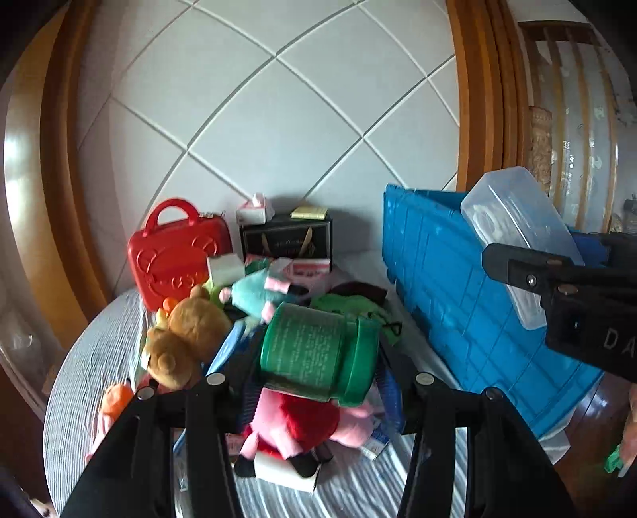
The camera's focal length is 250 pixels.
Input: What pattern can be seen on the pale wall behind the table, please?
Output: The wall has a diamond pattern formed by crossing diagonal lines.
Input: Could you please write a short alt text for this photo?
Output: A robot gripper holds a green-lidded container above a table piled with plush toys and small items.
Input: How much distance lies between the point at (447, 104) and the blue container at (450, 303), point to point (meters)?
Output: 0.928 metres.
Input: Quick one: depth of the point at (415, 109) (meters)?
Output: 0.755 metres.
Input: Is the point at (274, 334) or is the point at (382, 315) the farther one from the camera?
Output: The point at (382, 315).
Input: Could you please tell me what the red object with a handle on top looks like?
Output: A small toy-like carrying case
